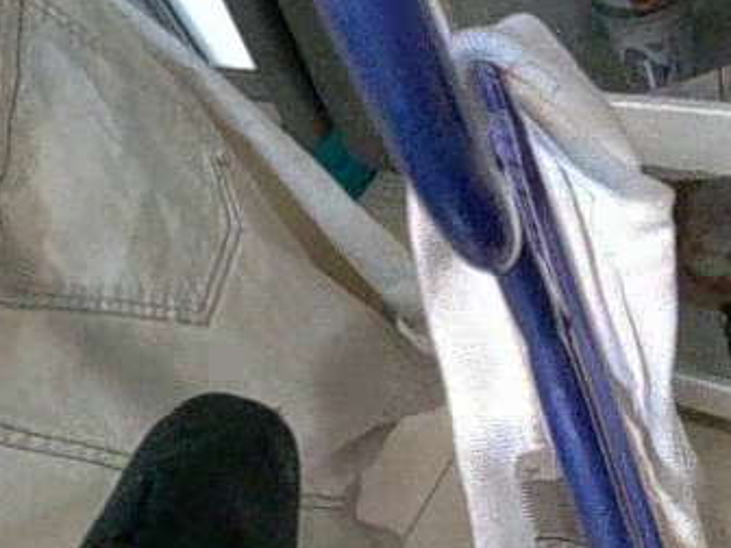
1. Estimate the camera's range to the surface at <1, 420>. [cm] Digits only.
34.5
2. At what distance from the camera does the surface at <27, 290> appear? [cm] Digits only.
36.8
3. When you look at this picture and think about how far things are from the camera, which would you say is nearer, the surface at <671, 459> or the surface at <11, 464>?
surface at <671, 459>
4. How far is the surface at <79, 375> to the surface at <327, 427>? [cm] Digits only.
13.3
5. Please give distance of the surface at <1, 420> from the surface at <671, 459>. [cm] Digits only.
25.5
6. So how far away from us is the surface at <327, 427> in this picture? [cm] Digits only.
45.5
